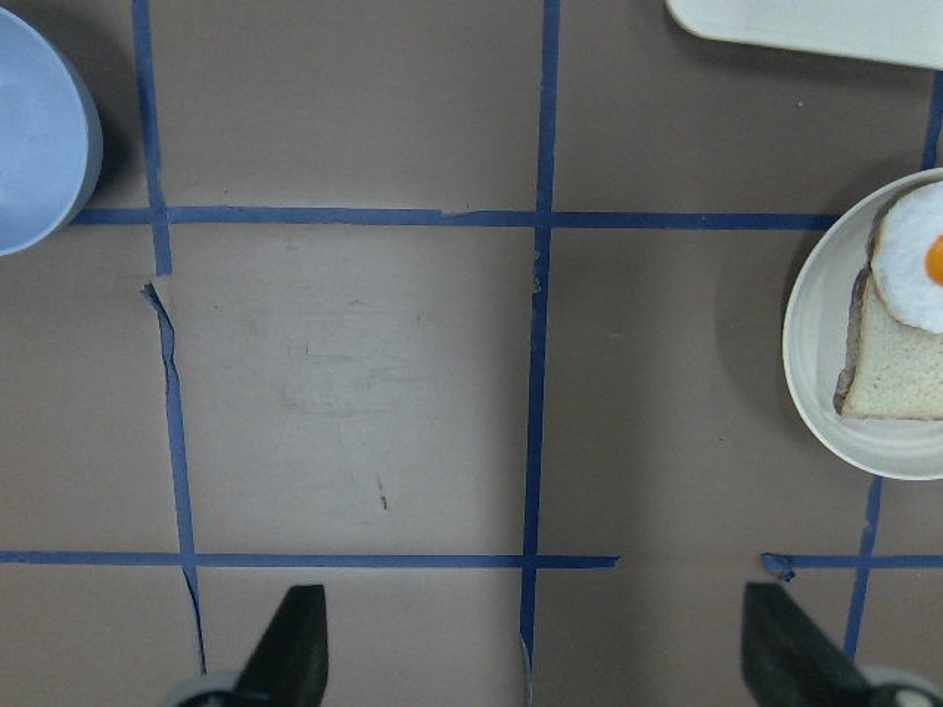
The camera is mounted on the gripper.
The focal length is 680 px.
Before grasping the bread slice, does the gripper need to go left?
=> No
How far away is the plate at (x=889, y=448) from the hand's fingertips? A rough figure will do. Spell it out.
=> Forty centimetres
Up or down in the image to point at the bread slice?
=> Up
